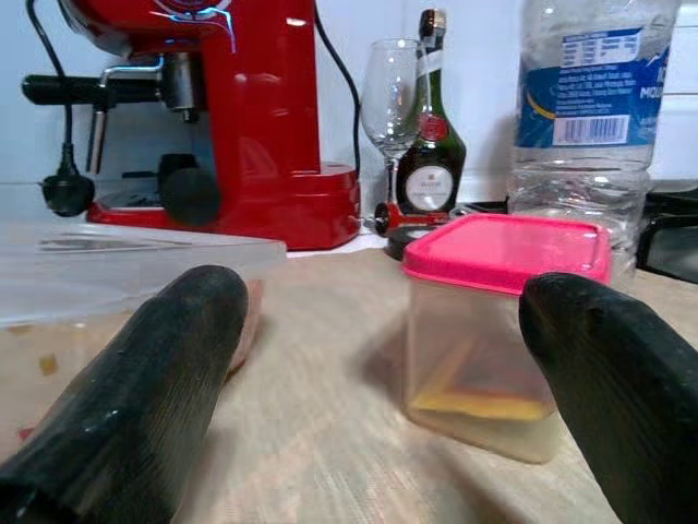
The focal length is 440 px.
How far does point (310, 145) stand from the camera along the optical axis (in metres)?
0.423

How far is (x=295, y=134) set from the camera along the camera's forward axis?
1.340 ft

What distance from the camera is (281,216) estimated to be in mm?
411

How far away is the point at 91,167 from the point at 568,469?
42.9 centimetres

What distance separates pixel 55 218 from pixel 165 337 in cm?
60.8

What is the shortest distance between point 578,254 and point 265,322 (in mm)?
173

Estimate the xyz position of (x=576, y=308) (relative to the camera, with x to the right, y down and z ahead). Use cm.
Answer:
(4.1, 1.0, 8.0)

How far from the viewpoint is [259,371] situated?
8.16 inches

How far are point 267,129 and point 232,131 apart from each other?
3.1 cm

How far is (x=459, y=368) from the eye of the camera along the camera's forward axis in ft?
0.503

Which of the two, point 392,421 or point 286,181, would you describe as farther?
point 286,181

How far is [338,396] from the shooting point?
0.612 feet

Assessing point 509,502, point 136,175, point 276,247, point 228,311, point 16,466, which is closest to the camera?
point 16,466

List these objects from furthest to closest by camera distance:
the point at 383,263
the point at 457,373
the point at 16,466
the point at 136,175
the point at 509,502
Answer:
the point at 136,175, the point at 383,263, the point at 457,373, the point at 509,502, the point at 16,466

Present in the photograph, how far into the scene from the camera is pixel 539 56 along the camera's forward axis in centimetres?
20.3

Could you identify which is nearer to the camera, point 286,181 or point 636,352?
point 636,352

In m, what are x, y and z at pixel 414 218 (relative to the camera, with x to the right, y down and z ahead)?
(0.070, -0.038, 0.473)

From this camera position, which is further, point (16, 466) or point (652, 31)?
point (652, 31)

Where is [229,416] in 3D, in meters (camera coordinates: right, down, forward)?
(-0.048, 0.065, 0.175)

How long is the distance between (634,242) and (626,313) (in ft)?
0.553

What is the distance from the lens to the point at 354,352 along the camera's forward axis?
224 millimetres

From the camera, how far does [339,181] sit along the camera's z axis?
1.416ft

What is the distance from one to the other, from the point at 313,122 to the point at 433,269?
312 mm
